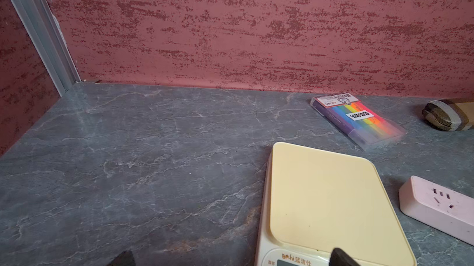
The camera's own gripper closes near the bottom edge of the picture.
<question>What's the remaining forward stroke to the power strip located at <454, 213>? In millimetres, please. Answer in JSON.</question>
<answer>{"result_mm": 97}</answer>
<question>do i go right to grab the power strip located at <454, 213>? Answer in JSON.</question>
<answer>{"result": true}</answer>
